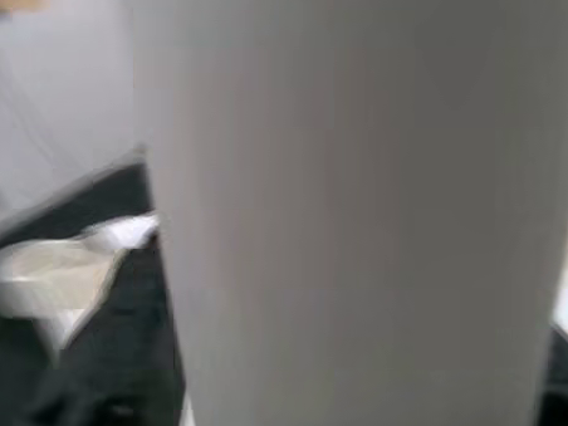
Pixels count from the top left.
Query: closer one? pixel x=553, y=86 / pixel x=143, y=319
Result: That would be pixel x=553, y=86.
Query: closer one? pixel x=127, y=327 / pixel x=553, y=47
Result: That would be pixel x=553, y=47.
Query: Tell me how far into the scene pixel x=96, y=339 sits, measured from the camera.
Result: Somewhere near 65 millimetres.
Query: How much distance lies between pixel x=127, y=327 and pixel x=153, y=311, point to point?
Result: Around 4 millimetres, point to point.
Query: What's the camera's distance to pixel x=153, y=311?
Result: Around 68 millimetres.
